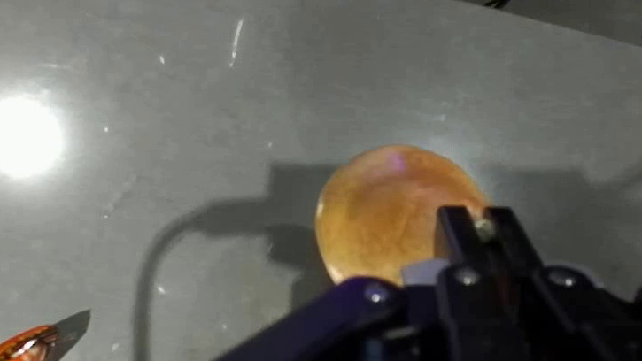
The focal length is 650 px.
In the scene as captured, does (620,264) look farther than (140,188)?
Yes

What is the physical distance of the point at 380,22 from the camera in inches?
14.04

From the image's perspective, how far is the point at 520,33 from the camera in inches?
14.74

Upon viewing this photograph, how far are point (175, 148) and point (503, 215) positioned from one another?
195 millimetres

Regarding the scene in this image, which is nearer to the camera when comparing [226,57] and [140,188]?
[140,188]

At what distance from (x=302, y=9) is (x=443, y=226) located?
22.1cm

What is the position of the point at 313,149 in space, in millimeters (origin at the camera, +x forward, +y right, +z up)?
(330, -3, 15)

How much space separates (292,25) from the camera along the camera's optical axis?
345mm

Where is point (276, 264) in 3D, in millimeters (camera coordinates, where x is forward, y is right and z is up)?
(310, -21, -40)

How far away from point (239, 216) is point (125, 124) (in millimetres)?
69

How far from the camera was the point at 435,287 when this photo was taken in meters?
0.131

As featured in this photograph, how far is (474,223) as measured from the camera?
15.5 centimetres

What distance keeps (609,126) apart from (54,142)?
298 mm

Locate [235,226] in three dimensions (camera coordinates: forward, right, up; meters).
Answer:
(0.311, -0.040, -0.022)

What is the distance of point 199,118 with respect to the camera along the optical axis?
0.322 m

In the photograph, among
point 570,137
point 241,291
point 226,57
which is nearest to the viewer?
point 241,291

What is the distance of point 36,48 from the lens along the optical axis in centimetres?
31.4

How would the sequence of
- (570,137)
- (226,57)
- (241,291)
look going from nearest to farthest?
(241,291)
(226,57)
(570,137)

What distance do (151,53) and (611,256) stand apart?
0.266 metres

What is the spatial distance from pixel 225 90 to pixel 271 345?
0.779 feet

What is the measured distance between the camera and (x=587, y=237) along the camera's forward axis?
349 mm

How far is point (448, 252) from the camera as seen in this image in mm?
148

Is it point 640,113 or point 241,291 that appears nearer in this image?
point 241,291
